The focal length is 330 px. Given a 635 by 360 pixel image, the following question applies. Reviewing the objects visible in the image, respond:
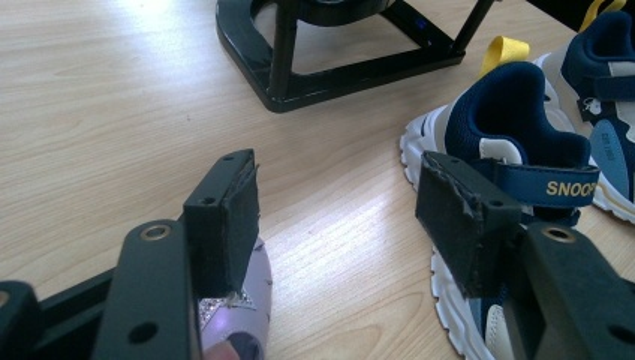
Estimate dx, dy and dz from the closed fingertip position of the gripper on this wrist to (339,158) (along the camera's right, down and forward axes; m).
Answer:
(0.009, -0.020, 0.162)

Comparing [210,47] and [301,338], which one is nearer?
[301,338]

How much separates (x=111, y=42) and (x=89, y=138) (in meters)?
0.120

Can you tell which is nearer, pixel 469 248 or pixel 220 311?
pixel 469 248

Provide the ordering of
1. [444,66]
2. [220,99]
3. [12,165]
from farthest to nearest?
[444,66] > [220,99] > [12,165]

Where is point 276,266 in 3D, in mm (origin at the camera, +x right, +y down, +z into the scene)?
(-27, 56, 210)

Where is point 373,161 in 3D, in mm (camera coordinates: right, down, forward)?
(48, -16, 279)

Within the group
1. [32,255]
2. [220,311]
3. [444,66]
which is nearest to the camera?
[220,311]

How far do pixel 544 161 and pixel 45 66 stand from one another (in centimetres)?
39.4

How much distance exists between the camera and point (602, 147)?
0.949 feet

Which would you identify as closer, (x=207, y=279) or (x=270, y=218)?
(x=207, y=279)

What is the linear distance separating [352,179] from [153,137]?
159 mm

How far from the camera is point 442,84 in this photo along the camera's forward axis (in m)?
0.366

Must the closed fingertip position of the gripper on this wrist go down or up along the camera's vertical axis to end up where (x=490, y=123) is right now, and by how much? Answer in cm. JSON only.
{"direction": "up", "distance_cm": 4.2}

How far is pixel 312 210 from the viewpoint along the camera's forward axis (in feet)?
0.785

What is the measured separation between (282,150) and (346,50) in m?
0.173

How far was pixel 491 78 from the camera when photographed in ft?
0.697

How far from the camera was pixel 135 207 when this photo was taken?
215 millimetres

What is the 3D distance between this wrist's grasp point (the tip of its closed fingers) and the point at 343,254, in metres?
0.123

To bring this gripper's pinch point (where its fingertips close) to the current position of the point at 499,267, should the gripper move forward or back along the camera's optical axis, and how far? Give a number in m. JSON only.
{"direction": "back", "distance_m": 0.033}

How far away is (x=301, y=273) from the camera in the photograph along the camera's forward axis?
0.690 ft

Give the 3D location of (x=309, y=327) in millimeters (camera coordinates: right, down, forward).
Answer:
(-5, 88, 192)

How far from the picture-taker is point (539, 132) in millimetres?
220

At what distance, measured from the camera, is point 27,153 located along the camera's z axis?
22.4 cm

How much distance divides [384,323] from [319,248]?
62 mm

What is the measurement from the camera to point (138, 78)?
0.931ft

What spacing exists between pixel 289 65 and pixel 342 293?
17.8 centimetres
